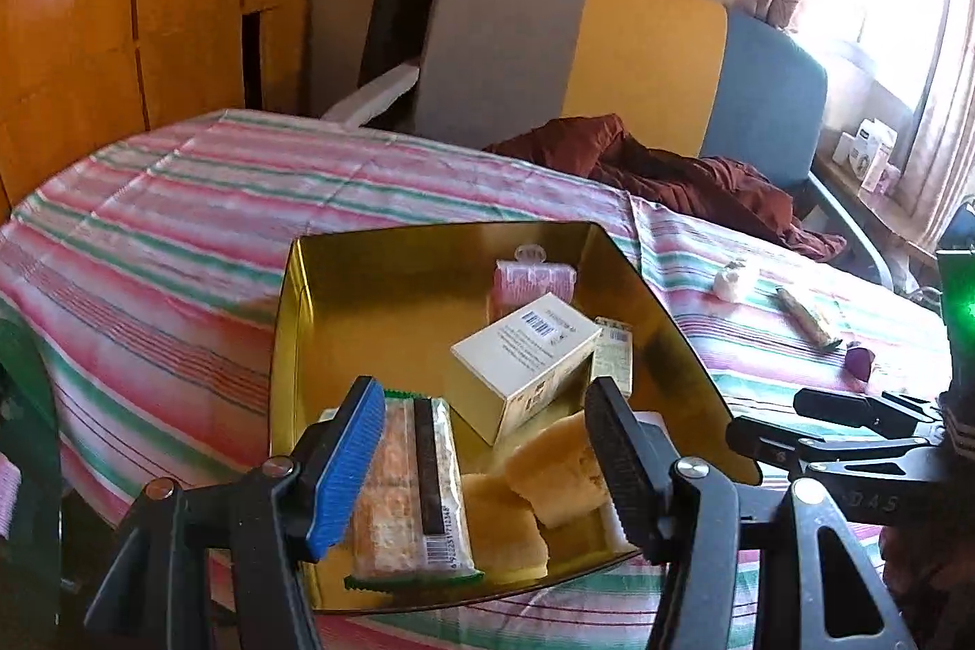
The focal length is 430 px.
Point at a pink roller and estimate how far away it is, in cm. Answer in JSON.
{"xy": [535, 279], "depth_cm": 34.1}
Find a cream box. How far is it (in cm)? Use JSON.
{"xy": [525, 362], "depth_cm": 24.9}
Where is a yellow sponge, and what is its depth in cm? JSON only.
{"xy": [556, 472], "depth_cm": 17.8}
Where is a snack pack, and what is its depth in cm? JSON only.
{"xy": [404, 486], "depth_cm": 17.2}
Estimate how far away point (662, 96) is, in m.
0.92
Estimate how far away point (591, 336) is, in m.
0.27
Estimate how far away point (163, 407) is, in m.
0.23
